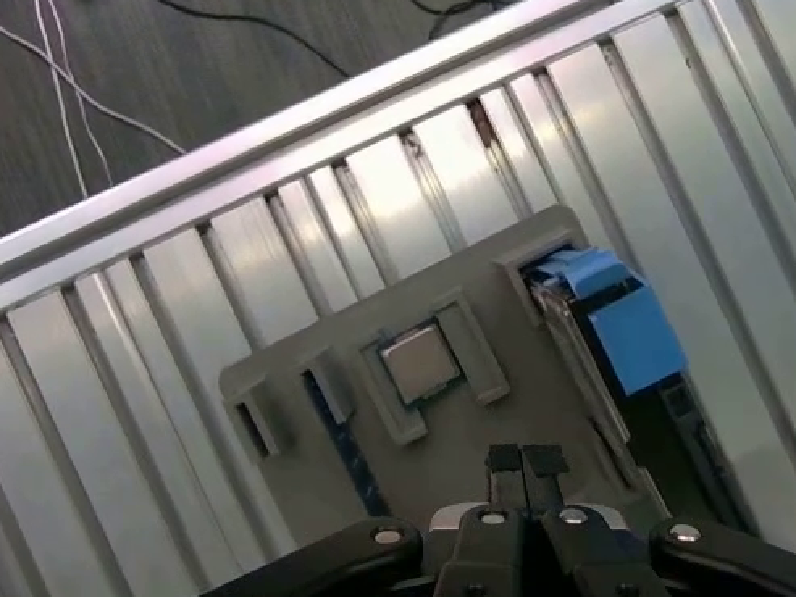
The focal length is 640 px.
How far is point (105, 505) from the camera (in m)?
0.34
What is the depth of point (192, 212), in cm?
34.4
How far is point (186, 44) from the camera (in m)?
1.19
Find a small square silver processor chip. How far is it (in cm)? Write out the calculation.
Pixel: (422, 367)
Edge pixels: (391, 378), (448, 350)
Span in the image = sqrt((448 - 391)^2 + (378 - 350)^2) = 64 px
True span: about 3.2 cm
Distance from the camera = focal length * true span / span in the image = 640 * 3.2 / 64 = 32.0 cm
